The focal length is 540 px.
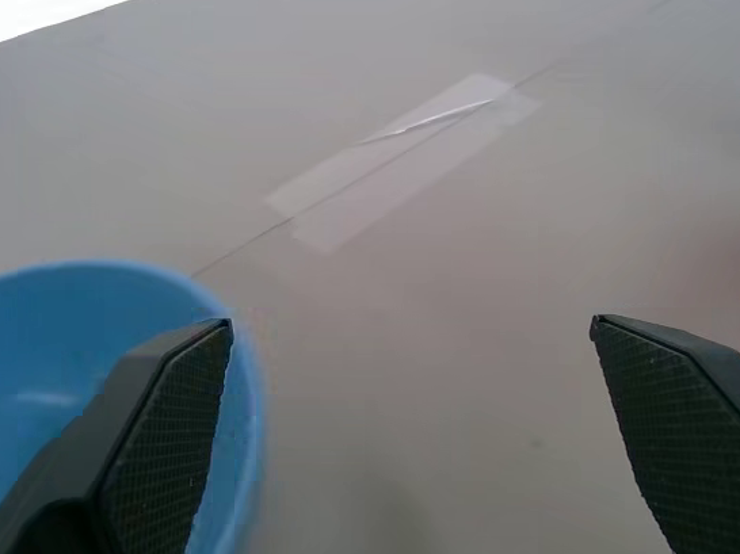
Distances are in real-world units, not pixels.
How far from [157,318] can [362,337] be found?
0.078m

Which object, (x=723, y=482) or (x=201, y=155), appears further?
(x=201, y=155)

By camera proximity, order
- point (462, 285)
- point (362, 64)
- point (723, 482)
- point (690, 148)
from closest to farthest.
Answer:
point (723, 482)
point (462, 285)
point (690, 148)
point (362, 64)

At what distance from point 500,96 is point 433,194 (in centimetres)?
10.9

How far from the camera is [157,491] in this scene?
6.7cm

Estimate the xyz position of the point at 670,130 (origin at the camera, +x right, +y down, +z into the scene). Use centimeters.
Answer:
(16.6, -8.1, 29.6)

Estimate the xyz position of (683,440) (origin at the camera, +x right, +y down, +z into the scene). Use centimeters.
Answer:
(4.4, 2.3, 7.5)

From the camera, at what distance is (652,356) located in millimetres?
84

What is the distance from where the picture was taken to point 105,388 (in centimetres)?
7.0

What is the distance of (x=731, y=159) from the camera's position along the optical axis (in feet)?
0.890

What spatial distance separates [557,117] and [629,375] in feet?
0.862

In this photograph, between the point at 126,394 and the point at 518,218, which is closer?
the point at 126,394

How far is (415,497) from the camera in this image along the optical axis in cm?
15.8

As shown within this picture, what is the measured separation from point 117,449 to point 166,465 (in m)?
0.011

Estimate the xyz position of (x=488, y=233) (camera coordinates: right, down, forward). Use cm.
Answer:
(5.6, -2.0, 25.2)

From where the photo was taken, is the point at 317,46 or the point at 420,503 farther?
the point at 317,46

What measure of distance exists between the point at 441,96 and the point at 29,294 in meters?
0.265

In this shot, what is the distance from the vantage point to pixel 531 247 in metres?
0.241

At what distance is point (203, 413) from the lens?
8.7 centimetres

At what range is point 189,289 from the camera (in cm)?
17.1

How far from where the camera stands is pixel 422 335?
0.213 metres

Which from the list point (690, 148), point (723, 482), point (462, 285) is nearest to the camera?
point (723, 482)

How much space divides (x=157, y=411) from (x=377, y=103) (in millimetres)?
313
